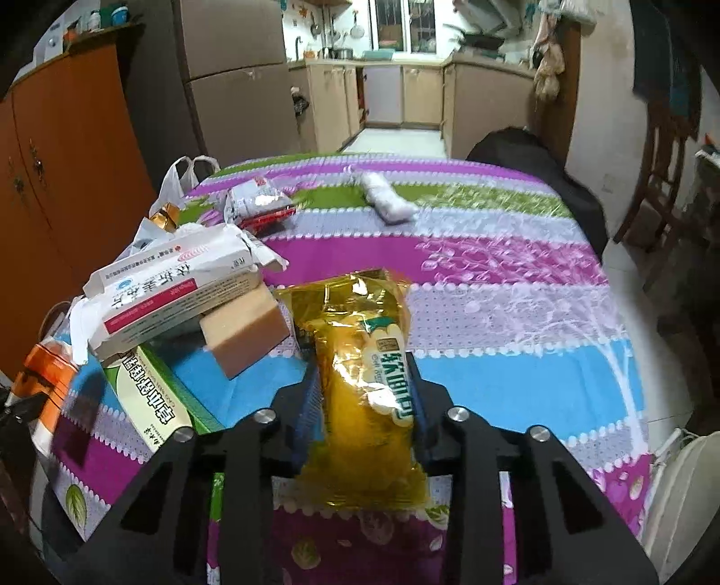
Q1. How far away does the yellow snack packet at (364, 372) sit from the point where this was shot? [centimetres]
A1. Approx. 9.7 centimeters.

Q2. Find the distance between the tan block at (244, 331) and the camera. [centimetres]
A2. Approx. 14.9 centimeters.

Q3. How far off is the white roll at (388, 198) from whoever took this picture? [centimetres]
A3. Approx. 25.3 centimeters.

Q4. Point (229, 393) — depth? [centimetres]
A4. Approx. 14.4 centimeters.

